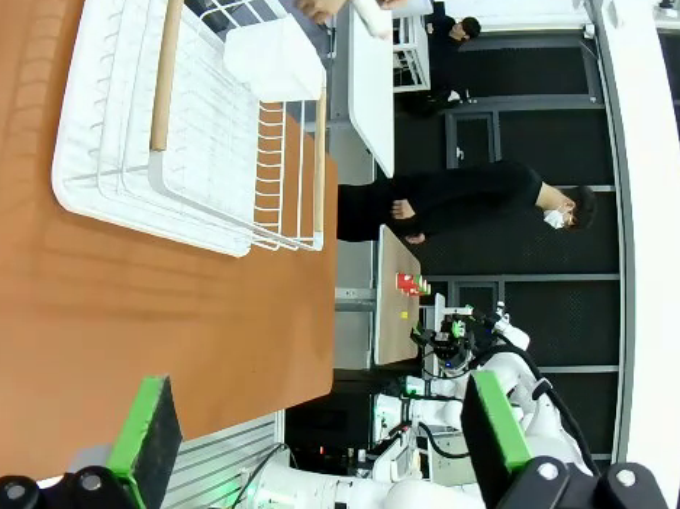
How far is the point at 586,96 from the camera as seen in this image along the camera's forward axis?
15.262ft

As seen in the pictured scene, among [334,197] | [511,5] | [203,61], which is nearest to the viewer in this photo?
[203,61]

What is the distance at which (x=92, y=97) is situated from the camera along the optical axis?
49.2 cm

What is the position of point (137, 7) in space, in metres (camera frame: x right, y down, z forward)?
(-0.243, -0.298, 0.555)

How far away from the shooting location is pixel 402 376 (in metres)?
2.511

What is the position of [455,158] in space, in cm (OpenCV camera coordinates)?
(114.5, -93.4, 503.3)

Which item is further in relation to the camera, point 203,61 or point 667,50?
point 667,50

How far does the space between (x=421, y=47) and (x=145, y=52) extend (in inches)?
170.14

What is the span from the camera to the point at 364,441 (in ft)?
6.936

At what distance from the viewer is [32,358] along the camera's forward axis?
41.6cm

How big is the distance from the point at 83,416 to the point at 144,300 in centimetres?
16.1

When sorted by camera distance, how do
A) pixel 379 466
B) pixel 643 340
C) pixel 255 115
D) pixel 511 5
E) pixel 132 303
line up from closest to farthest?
pixel 132 303, pixel 255 115, pixel 379 466, pixel 643 340, pixel 511 5

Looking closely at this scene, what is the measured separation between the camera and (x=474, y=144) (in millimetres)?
4971

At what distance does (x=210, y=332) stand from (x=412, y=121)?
4764mm

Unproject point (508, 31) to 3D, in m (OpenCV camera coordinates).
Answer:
(1.752, -2.277, 4.898)

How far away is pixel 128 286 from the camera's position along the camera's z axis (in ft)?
1.830

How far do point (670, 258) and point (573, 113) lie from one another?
1.679 metres

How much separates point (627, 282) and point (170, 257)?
4780mm

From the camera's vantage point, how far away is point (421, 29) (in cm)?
449.2

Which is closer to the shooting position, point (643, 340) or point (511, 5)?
point (643, 340)

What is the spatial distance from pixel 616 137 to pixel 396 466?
3.835 metres

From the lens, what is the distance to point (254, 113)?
34.49 inches

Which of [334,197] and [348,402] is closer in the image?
[334,197]
